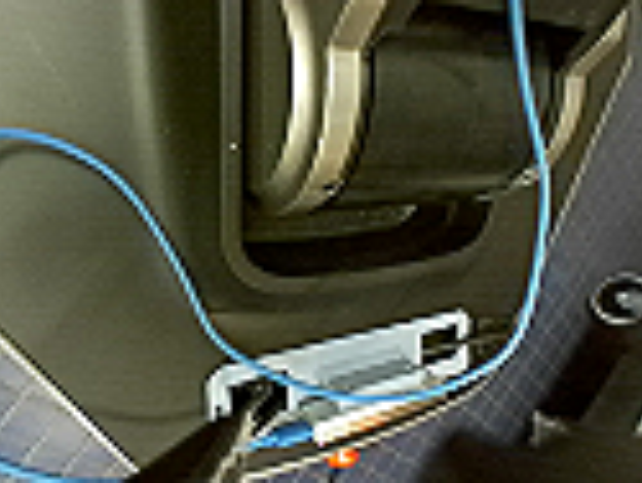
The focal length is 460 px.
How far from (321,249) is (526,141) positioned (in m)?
0.140

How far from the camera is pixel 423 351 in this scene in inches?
13.75

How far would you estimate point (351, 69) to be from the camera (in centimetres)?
18.3

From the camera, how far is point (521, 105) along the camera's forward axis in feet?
0.777

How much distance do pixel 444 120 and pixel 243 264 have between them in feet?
0.398

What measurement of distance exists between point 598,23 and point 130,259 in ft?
0.861

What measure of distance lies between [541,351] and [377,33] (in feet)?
3.541

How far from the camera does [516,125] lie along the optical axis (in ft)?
0.790

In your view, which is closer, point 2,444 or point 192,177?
point 192,177

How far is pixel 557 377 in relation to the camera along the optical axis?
3.765ft

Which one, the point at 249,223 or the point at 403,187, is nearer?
the point at 403,187

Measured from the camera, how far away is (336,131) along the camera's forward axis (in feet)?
0.615

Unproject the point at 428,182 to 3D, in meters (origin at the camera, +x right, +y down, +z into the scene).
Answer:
(0.054, -0.030, 0.235)

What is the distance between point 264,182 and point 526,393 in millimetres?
1080

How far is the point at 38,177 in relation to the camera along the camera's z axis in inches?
8.22

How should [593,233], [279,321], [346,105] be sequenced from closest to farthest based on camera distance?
[346,105] → [279,321] → [593,233]

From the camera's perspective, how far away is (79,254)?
0.728ft

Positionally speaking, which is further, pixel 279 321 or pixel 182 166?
pixel 279 321

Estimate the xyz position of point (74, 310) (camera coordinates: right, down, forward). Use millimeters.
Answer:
(-123, 35, 223)

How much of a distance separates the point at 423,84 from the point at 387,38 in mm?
25

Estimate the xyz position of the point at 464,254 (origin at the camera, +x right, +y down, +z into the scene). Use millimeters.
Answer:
(100, 9, 325)

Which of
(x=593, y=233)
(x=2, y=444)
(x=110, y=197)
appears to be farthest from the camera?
(x=593, y=233)

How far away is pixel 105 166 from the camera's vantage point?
219 millimetres
